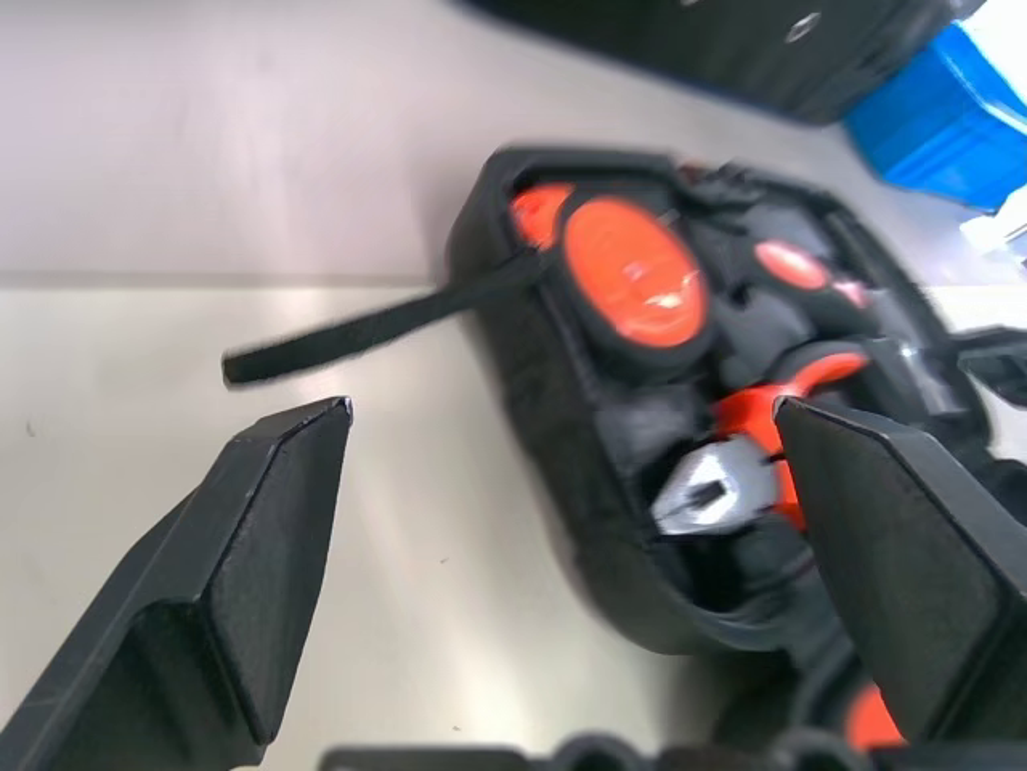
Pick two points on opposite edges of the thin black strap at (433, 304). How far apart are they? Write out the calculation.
Physical span ≈ 7.9 cm
Edge pixels: (223, 378), (555, 262)
Span in the image = √((555 - 223)² + (378 - 262)²) = 352 px
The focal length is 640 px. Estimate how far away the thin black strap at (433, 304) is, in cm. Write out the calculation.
Depth = focal length × physical span / span in the image = 640 × 7.9 / 352 = 14.4 cm
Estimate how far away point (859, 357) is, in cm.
23.4
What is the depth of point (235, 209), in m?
0.151
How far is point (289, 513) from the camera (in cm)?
7.7
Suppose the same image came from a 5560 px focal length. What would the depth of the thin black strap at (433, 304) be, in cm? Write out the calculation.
Depth = focal length × physical span / span in the image = 5560 × 7.9 / 352 = 124.8 cm
